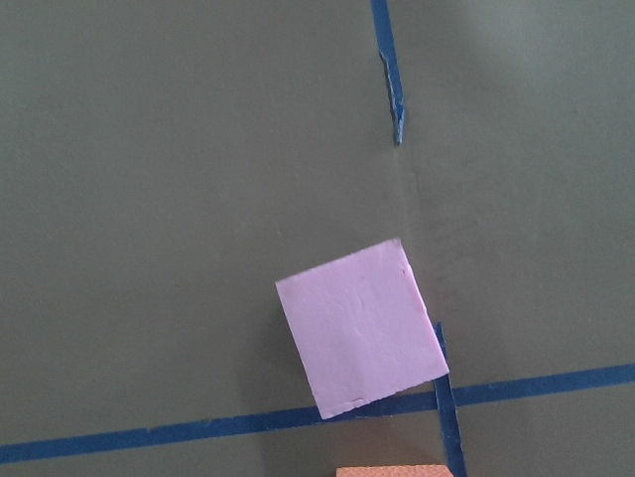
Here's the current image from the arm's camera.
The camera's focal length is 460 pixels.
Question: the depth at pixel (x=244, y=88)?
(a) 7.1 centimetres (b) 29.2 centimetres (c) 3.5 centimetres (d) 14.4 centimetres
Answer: (b)

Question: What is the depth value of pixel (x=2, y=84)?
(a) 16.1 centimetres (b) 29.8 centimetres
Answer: (b)

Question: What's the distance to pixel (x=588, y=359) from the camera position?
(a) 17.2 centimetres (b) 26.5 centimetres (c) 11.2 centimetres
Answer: (b)

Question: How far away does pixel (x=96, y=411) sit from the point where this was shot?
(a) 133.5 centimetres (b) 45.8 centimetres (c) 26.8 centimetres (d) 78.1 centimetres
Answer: (c)

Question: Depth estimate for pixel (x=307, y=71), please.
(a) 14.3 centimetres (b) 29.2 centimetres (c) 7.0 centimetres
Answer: (b)

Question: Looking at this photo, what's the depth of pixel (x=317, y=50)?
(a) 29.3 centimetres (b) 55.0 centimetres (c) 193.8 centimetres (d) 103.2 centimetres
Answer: (a)

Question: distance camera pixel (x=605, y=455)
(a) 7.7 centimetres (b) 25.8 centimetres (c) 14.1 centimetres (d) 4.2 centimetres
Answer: (b)

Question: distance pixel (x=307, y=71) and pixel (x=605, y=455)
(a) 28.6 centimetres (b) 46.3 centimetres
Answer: (a)

